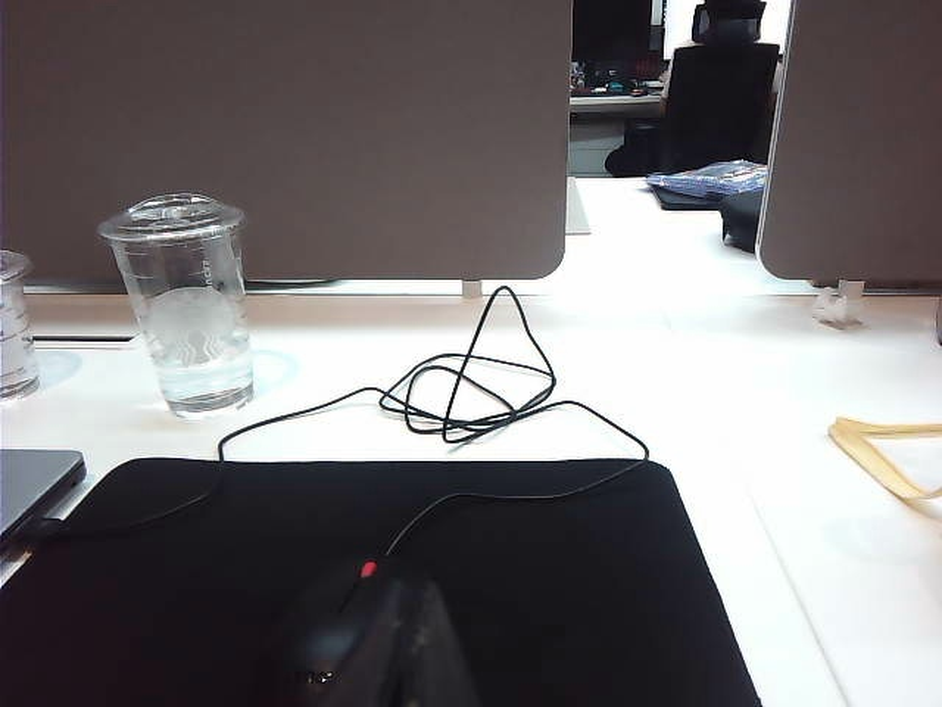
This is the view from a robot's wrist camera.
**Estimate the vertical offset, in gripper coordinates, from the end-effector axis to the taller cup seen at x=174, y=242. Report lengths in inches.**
Shift 3.5 inches down.

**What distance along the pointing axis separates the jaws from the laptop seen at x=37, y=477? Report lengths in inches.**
Around 9.3 inches forward.

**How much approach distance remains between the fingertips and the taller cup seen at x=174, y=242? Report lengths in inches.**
Close to 13.7 inches.

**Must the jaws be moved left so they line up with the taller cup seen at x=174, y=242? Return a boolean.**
True

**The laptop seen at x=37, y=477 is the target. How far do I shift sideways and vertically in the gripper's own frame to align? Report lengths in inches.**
Move 10.3 inches left and 7.6 inches down.

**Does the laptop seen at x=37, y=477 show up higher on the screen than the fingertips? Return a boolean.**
True.

